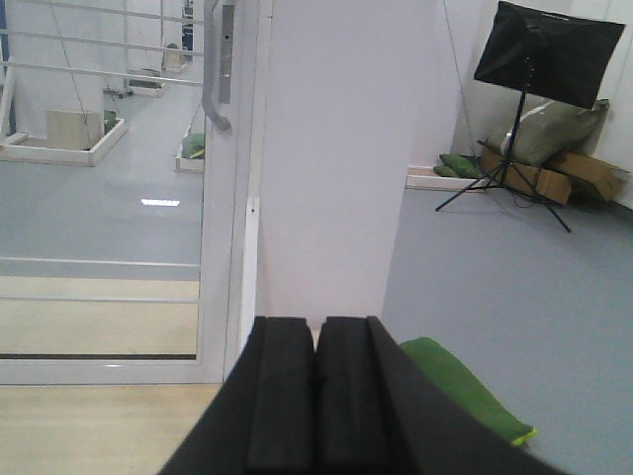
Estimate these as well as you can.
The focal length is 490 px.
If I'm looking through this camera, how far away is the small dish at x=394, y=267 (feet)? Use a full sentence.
I don't see any small dish in this image.
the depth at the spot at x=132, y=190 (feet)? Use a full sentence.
The spot at x=132, y=190 has a depth from the camera of 4.0 feet.
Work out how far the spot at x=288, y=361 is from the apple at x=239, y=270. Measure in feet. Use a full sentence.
This photo doesn't show any apple.
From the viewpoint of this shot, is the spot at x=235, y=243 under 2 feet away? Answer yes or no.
no
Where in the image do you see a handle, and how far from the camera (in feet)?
x=212, y=75, 3.6 feet
